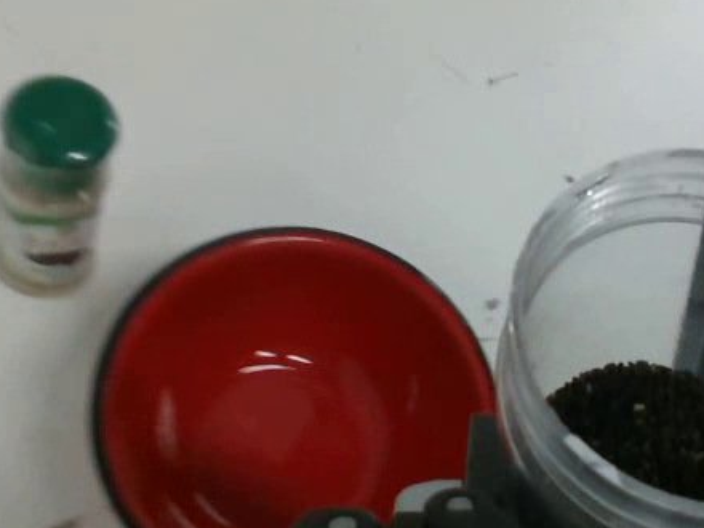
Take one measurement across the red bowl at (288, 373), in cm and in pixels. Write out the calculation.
Real span ≈ 15.0 cm
Opposite edges: (106, 483), (447, 300)
Apparent span = √((447 - 106)² + (483 - 300)²) = 387 px
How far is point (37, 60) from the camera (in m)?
0.439
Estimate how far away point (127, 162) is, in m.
0.438
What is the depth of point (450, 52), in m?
0.540
